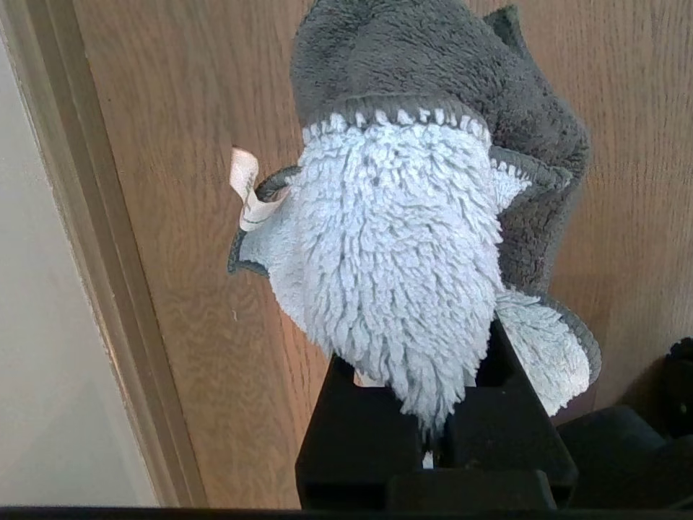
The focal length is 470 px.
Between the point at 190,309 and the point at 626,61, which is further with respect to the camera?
the point at 190,309

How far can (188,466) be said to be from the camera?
59.4 cm

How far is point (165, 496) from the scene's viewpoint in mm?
553

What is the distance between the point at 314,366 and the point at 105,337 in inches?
8.51

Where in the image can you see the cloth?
(398, 268)

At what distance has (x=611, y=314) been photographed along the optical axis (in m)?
0.50

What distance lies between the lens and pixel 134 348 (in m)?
0.48

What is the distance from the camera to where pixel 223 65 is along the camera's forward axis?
42.2cm

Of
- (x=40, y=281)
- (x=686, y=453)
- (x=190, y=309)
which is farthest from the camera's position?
(x=190, y=309)

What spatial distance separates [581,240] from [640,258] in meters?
0.07

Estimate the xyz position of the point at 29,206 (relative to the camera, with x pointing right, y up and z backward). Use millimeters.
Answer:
(-242, 41, -372)

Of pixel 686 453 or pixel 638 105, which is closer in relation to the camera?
pixel 686 453

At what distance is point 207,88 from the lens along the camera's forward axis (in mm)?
430

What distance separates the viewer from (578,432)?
1.525ft

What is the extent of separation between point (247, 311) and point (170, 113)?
0.21 metres

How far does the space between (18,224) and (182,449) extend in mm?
341

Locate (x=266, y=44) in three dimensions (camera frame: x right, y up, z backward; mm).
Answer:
(-69, 186, -414)

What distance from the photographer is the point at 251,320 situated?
52.4cm
